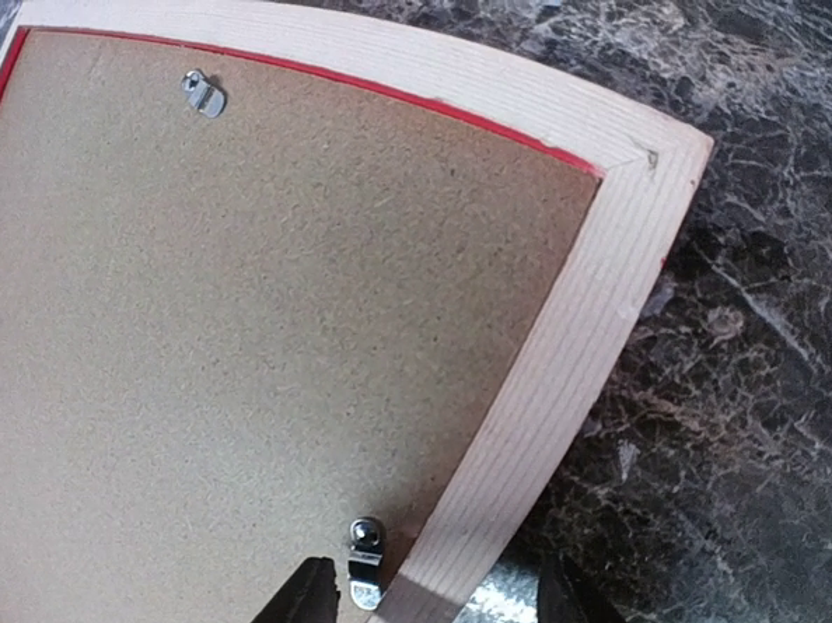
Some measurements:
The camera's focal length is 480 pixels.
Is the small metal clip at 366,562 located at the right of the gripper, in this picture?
Nope.

